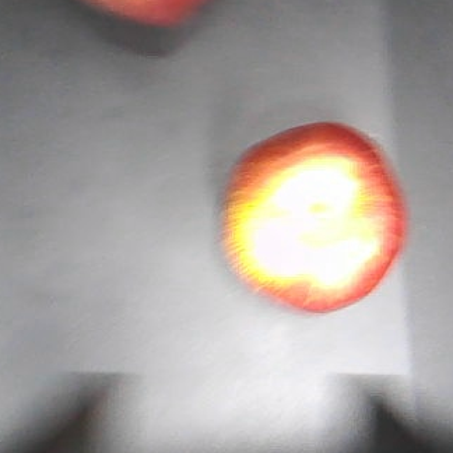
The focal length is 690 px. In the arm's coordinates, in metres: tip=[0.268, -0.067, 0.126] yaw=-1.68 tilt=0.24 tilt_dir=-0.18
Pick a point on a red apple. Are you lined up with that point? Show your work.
Red apple: pixel (315, 217)
Spot straight below the gripper: (228, 270)
Error right in the picture ≈ 0.031 m
Error up in the picture ≈ 0.031 m
Picture right, in the arm's axes = (cos(yaw), sin(yaw)) = (cos(-1.68), sin(-1.68)) = (-0.109, -0.994)
Picture up, in the arm's axes = (-sin(yaw), cos(yaw)) = (0.994, -0.109)
Move = error right · picture right + error up · picture up = 0.031 · (-0.109, -0.994) + 0.031 · (0.994, -0.109) = (0.027, -0.034) m
Target = tip + move = (0.268, -0.067) + (0.027, -0.034) = (0.295, -0.101) m
Length of the move = √(0.027² + (-0.034)²) = 0.043 m
Lined up (within 0.02 m)? 0.043 ≥ 0.02, so no
